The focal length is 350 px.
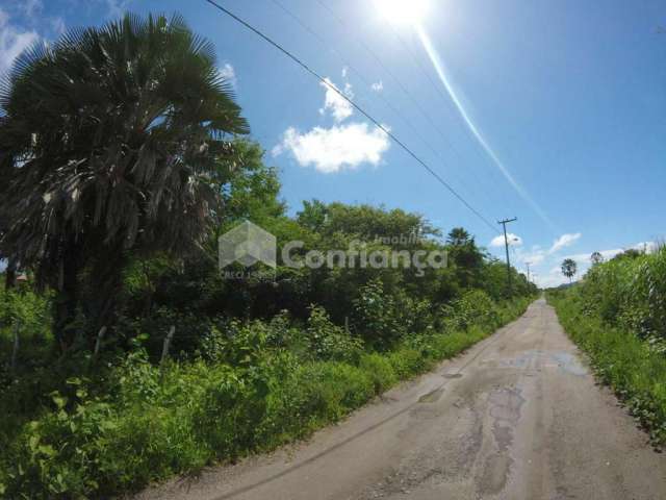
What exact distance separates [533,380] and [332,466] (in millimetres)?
5613

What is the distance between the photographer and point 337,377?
6.41 meters

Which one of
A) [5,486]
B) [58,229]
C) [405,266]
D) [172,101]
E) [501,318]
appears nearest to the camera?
[5,486]

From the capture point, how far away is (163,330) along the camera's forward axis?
823 cm

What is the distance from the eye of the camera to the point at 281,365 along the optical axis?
5.49 metres

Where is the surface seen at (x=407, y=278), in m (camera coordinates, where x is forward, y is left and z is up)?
(15.67, -3.35, -1.29)

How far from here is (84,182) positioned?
5.90m

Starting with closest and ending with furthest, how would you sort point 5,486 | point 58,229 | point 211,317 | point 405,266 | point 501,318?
point 5,486
point 58,229
point 211,317
point 405,266
point 501,318

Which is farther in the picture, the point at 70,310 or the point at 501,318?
the point at 501,318

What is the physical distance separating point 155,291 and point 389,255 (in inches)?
310

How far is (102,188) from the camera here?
5867 mm

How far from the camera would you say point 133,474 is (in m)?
3.64

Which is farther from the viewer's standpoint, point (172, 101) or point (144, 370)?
point (172, 101)

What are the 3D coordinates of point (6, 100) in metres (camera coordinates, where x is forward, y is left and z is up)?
(6.43, 6.03, 2.76)

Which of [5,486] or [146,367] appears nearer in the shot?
[5,486]

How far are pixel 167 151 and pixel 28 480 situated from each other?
5.31m

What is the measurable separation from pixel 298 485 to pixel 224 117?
6834mm

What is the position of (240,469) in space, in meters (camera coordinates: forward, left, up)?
(4.05, 1.07, -2.55)

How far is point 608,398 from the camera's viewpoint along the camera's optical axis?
20.0ft

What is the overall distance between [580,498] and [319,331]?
5.57m

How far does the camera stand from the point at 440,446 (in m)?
4.54

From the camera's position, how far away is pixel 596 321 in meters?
12.3

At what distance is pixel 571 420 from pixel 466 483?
2771mm
